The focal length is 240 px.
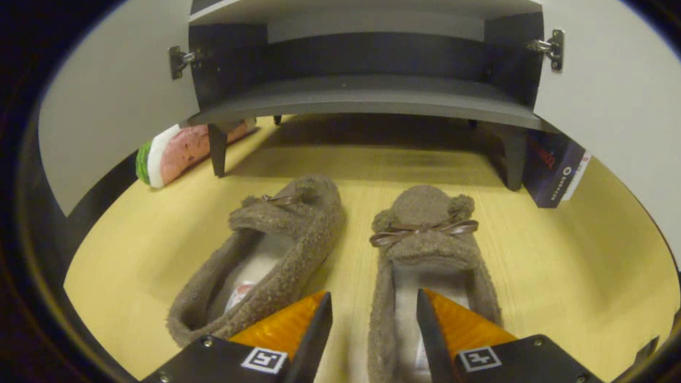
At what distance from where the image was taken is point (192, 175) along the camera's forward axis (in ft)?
1.26

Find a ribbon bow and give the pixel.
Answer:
[461,228]

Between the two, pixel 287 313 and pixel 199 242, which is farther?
pixel 199 242

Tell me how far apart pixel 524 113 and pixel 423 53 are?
0.30m

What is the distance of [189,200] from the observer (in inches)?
12.41

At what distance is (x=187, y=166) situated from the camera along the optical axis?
38.2 cm

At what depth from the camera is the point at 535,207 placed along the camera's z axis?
0.23 meters

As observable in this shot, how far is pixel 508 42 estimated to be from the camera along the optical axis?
9.34 inches

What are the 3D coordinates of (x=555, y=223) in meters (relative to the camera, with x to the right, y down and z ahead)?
(0.273, 0.045, 0.204)

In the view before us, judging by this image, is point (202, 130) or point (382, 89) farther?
point (202, 130)

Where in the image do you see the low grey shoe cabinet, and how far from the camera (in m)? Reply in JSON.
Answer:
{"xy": [366, 96], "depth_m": 0.244}

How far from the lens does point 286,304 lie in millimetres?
136

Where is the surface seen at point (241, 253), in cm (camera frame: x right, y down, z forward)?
(-8.3, 5.6, 17.5)

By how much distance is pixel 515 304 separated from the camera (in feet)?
0.46

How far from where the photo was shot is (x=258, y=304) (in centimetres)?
11.7

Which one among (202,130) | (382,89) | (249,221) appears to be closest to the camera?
(249,221)

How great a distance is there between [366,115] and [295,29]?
0.29m

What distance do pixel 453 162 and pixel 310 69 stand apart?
0.38m

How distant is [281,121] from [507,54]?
51.2 cm
